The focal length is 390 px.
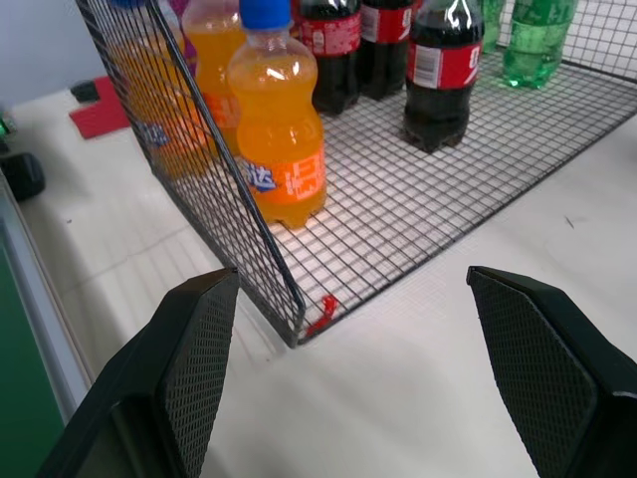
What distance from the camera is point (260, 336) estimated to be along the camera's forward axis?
0.246 meters

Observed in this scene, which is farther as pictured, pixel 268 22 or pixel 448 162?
pixel 448 162

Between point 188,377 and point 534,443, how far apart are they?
0.219 feet

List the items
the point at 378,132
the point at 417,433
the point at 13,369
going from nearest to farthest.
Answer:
the point at 13,369 → the point at 417,433 → the point at 378,132

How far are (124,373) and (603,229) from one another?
331 mm

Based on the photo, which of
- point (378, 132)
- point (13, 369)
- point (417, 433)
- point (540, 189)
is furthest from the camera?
point (378, 132)

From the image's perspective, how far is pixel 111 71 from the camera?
0.955 feet

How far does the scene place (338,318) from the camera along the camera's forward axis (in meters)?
0.251

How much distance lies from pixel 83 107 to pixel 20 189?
0.180 m

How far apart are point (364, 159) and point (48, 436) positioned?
1.012 feet

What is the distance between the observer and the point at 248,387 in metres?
0.222

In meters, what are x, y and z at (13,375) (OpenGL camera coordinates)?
(-0.127, -0.056, -0.161)

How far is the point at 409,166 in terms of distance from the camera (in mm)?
360

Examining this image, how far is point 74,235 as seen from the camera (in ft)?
1.070

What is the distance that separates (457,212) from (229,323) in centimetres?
25.7

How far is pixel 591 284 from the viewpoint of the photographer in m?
0.254

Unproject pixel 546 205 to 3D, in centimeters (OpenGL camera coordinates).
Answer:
(18.0, 2.9, -30.8)

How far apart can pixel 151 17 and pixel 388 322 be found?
0.656ft

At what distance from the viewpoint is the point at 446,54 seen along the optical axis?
302 mm

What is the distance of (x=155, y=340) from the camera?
0.221 ft

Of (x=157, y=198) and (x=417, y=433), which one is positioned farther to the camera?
(x=157, y=198)

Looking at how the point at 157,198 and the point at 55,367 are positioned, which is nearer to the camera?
the point at 55,367

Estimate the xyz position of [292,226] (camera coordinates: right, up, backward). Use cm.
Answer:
(-2.1, 1.2, -30.7)
